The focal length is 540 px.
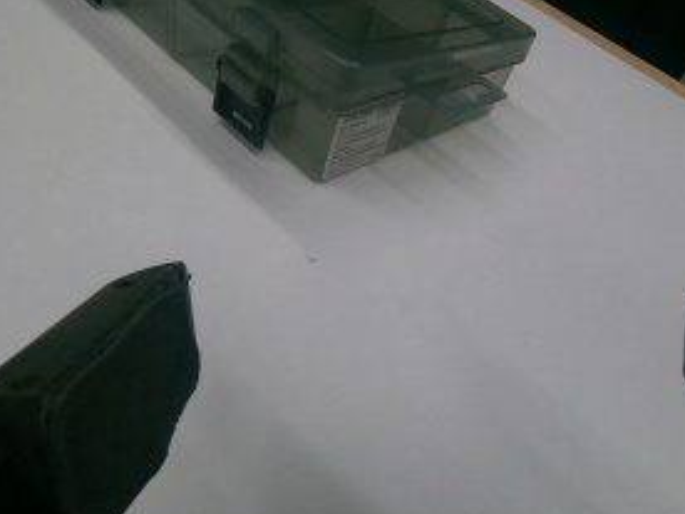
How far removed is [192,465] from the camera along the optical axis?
129mm

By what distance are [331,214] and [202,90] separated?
84 mm

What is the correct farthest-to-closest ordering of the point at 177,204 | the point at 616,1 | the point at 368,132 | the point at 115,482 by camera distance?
1. the point at 616,1
2. the point at 368,132
3. the point at 177,204
4. the point at 115,482

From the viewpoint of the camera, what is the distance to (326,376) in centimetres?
15.2

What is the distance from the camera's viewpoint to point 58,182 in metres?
0.178

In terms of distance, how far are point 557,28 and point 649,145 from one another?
147 millimetres

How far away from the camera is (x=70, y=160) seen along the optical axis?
186 millimetres

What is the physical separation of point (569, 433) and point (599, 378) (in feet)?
0.089

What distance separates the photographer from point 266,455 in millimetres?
134

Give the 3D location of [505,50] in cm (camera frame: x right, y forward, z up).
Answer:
(7.3, 23.3, 9.2)

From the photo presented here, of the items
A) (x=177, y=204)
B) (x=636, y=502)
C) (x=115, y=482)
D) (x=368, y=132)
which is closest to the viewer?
(x=115, y=482)

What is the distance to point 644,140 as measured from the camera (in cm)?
30.5

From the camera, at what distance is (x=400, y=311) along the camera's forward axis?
0.173m

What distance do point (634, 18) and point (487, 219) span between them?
5.282 ft

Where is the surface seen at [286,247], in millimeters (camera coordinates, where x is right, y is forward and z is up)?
(-18, 181, 3)

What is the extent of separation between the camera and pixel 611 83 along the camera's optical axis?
0.351 meters

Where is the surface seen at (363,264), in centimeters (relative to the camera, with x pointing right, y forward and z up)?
(0.8, 18.4, -0.2)

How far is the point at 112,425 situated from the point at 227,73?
157 millimetres

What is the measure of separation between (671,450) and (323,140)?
0.153 metres

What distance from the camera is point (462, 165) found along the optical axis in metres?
0.240

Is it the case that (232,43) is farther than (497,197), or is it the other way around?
(497,197)

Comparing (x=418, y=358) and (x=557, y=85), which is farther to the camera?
(x=557, y=85)

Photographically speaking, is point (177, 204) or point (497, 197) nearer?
point (177, 204)
